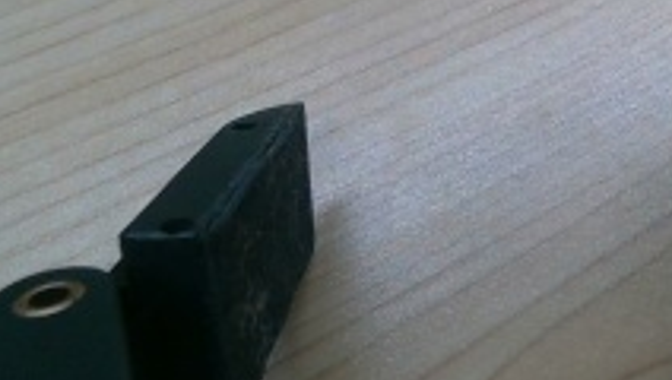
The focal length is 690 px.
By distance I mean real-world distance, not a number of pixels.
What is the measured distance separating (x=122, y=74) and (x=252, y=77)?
13 millimetres

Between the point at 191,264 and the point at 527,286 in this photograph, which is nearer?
the point at 191,264

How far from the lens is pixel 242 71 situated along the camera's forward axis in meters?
0.068

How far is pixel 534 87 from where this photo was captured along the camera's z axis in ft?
0.208

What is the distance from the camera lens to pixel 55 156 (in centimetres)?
6.8

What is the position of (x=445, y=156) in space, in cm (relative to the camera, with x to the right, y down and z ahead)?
(1.0, -0.3, 6.2)

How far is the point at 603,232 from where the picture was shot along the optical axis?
0.059 meters

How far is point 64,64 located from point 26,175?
1.1 cm

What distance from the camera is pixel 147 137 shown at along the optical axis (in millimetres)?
67

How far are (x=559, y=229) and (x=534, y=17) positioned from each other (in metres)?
0.022

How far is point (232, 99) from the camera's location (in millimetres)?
67

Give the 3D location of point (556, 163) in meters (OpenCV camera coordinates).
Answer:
(0.020, -0.002, 0.061)

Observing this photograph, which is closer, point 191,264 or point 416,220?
point 191,264

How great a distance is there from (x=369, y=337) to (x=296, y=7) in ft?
0.109

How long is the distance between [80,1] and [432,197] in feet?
0.137

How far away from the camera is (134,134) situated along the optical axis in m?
0.068

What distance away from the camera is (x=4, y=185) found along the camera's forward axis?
0.068 metres

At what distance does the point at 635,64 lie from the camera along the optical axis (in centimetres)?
6.3

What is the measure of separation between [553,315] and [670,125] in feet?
0.070

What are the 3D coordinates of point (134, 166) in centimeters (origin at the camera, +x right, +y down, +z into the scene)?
(-1.8, -0.2, 6.7)
